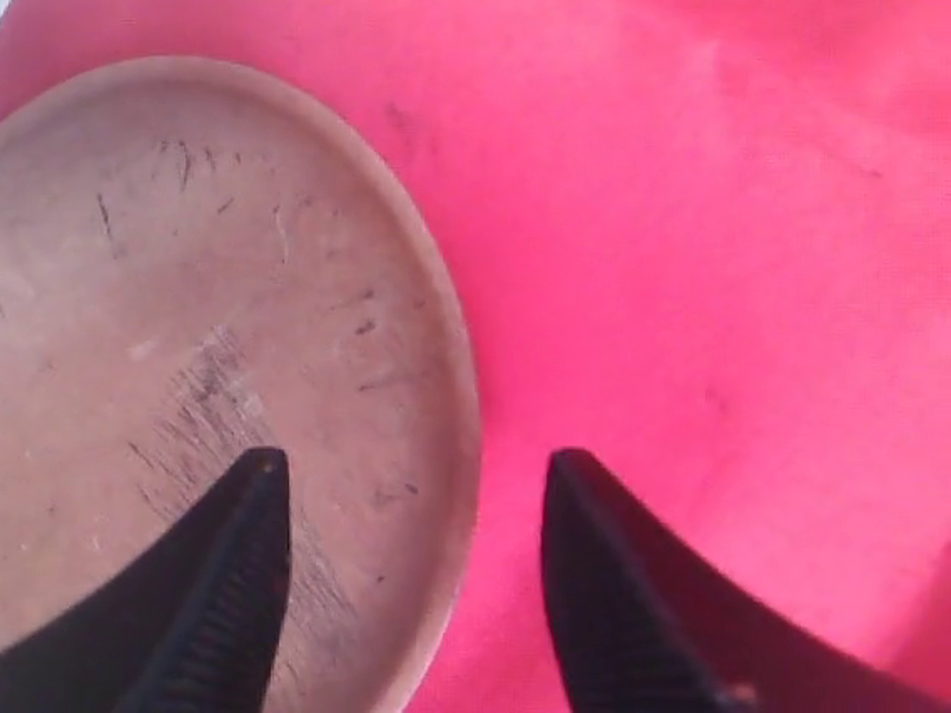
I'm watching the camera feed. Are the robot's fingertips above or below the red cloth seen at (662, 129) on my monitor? below
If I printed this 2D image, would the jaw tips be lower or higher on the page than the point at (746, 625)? higher
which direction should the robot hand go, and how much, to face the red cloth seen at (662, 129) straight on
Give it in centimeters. 4 cm to the right, 5 cm up
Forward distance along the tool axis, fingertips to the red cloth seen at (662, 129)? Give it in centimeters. 3 cm
